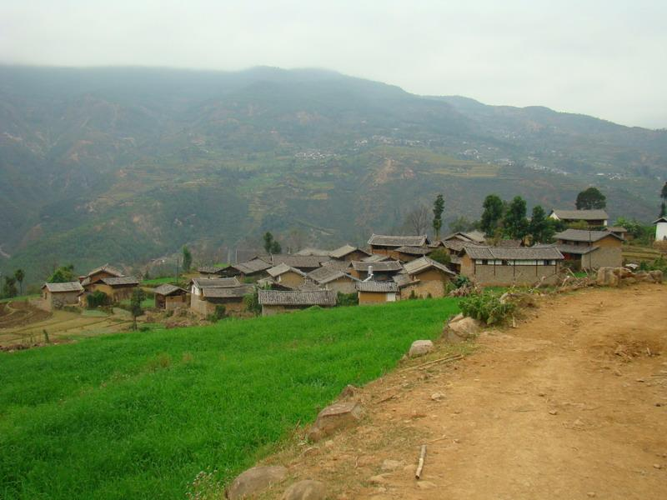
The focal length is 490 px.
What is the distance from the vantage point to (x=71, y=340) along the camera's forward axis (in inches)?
1283

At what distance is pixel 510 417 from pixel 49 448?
9.45 meters

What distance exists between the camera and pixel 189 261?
71.8m

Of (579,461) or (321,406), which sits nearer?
(579,461)

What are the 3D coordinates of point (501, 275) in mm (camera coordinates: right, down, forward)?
(13633, 2064, 39844)

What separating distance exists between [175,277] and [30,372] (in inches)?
2020

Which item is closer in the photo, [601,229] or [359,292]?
[359,292]

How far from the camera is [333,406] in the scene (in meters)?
8.34

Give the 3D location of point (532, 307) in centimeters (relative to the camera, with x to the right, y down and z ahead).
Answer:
(570, 164, 1407)

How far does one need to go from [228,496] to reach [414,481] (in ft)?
9.20

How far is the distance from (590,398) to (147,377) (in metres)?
12.8

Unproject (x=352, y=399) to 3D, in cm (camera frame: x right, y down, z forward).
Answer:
(34, 268, 878)

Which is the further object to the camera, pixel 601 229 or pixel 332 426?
pixel 601 229

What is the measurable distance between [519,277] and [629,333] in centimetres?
2977

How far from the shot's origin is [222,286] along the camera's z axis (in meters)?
47.3

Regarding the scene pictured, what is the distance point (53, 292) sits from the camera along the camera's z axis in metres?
53.2

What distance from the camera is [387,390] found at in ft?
29.3

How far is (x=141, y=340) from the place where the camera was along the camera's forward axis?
23906mm

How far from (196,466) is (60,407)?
6403 mm

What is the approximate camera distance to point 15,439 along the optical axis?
10.8m

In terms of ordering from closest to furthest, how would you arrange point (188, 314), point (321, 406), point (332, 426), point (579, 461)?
point (579, 461) < point (332, 426) < point (321, 406) < point (188, 314)

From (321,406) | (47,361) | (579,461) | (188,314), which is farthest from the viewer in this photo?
(188,314)

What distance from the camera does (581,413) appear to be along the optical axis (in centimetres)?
720
